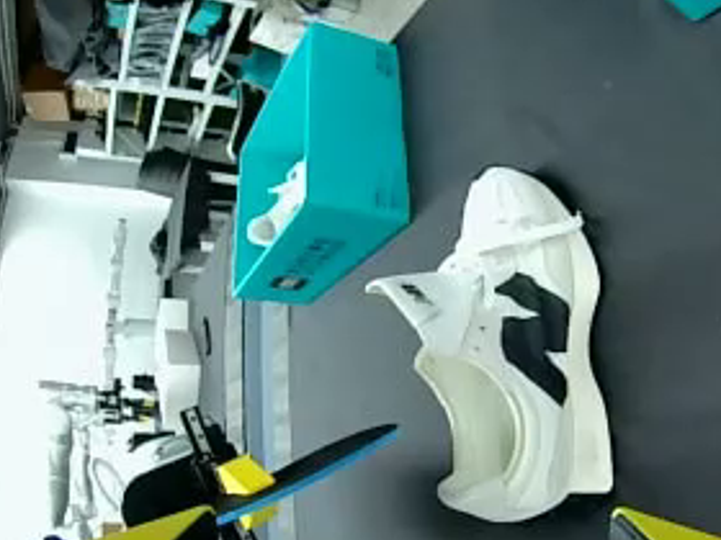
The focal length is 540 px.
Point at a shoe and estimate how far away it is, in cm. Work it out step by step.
Position in the image: (505, 312)
Edges: (421, 375), (594, 314)
Size in the image = √((594 − 421)² + (375 − 314)²) = 183 px
Real size ≈ 13.8 cm
Distance = focal length × real size / size in the image = 540 × 13.8 / 183 = 40.7 cm
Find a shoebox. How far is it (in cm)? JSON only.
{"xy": [333, 114], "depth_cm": 63.5}
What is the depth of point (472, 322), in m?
0.37
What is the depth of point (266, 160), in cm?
97.0
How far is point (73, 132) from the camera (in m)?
4.35
